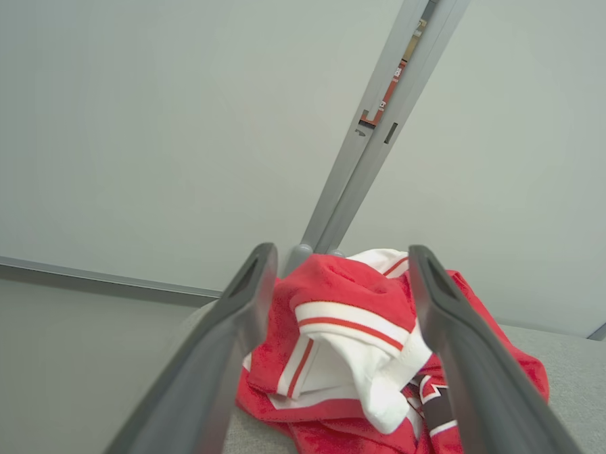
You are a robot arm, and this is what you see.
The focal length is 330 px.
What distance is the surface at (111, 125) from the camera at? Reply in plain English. Estimated at 476 mm.
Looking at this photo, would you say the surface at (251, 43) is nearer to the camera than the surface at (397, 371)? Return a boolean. False
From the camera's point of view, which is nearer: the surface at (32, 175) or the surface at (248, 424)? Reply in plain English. the surface at (248, 424)
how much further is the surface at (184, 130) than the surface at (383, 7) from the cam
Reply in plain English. Just about 71 mm.
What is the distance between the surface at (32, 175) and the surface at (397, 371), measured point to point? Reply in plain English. approx 578 mm
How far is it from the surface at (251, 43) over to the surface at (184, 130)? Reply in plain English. I get 154 mm.
